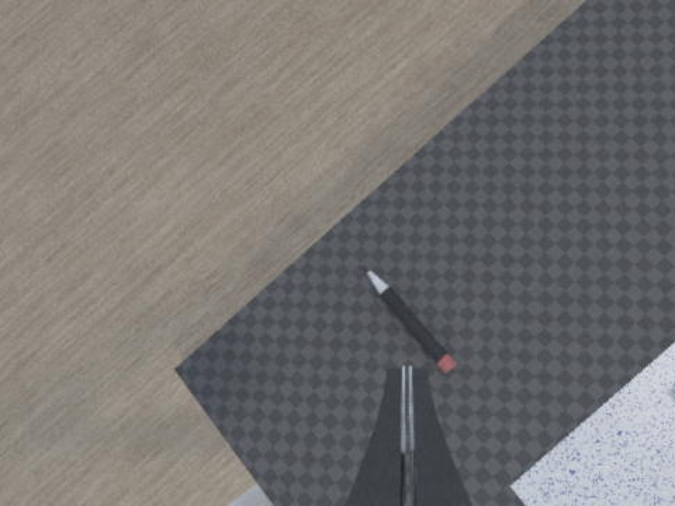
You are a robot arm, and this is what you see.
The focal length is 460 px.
(1) Is the marker @ [412, 323] less than 300 millimeters away from the gripper tips or not? Write 1 for yes and 0 for no.
Solution: 1
(2) right of the claw: the spot at [447, 338]? Write 1 for yes and 0 for no.
Solution: 1
(3) How far away is the spot at [595, 380] from the hand's fingertips?
Solution: approx. 285 millimeters
(4) gripper to the spot at [429, 360]: go left or go right?
Solution: right
